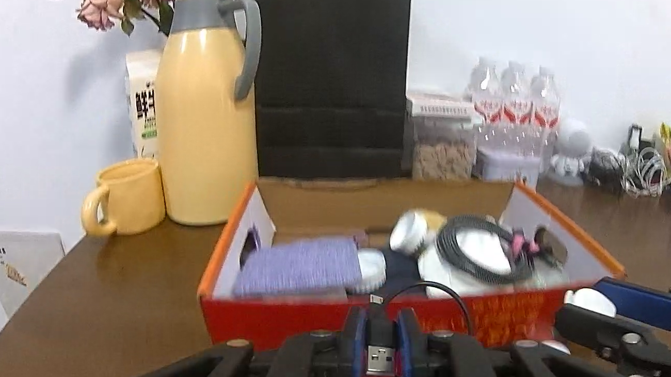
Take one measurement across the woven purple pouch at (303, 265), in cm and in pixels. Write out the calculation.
Actual span ~ 10.1 cm
Endpoints: (239, 273), (357, 259)
Apparent span = sqrt((357 - 239)**2 + (273 - 259)**2) = 119 px
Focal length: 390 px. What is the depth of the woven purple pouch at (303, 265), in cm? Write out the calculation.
Depth = focal length * actual span / apparent span = 390 * 10.1 / 119 = 33.1 cm
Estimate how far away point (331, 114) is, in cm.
58.7
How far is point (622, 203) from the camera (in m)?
0.649
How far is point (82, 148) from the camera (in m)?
0.646
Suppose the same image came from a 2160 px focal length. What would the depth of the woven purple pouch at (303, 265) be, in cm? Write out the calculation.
Depth = focal length * actual span / apparent span = 2160 * 10.1 / 119 = 183.3 cm
